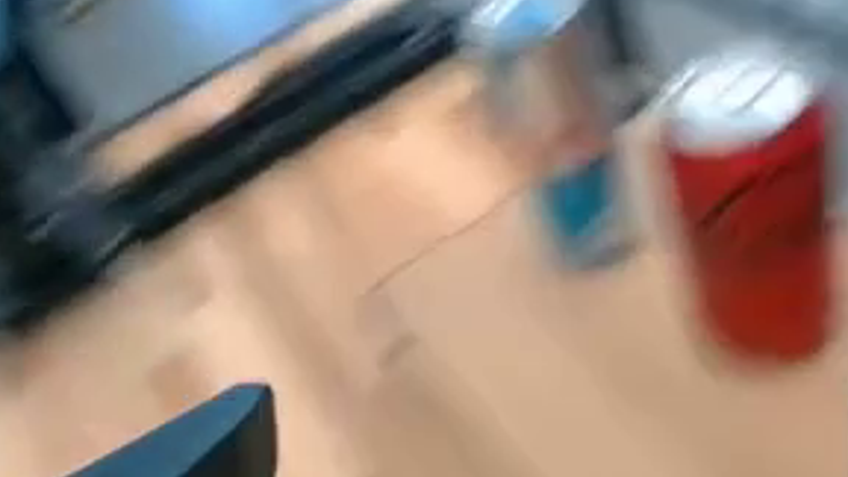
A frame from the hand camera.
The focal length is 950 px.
Give the true size of the red can located at [746, 101] along its longest axis.
Answer: Maybe 12.3 cm.
What does the red can located at [746, 101] measure across?
Answer: Best guess: 5.3 cm.
What's the depth to the red can located at [746, 101]?
Answer: That's 33.4 cm.
